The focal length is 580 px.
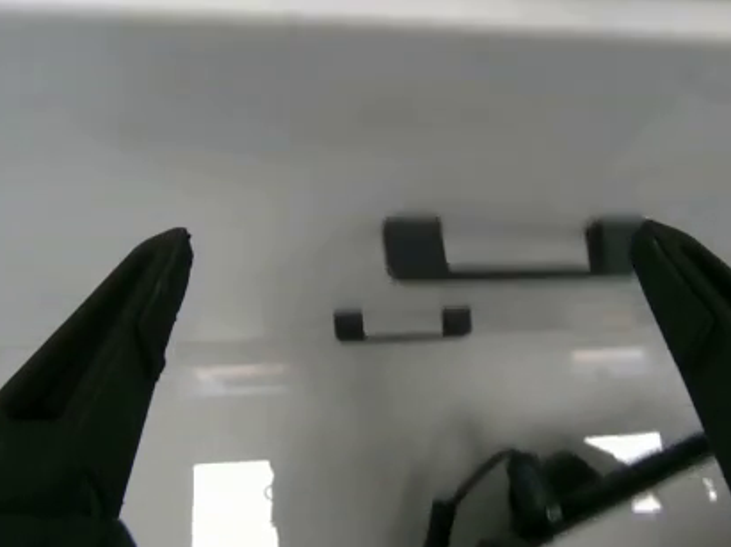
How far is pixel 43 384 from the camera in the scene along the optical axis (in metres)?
0.09

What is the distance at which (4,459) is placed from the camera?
2.90 inches

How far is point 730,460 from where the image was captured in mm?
96

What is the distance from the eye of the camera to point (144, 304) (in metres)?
0.11

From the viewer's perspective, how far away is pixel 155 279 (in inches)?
4.36

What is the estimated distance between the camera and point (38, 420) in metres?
0.08
